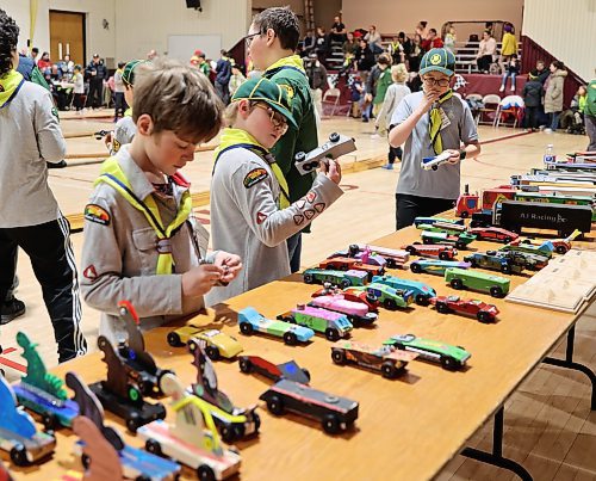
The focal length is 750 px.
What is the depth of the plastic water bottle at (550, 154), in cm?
454.7
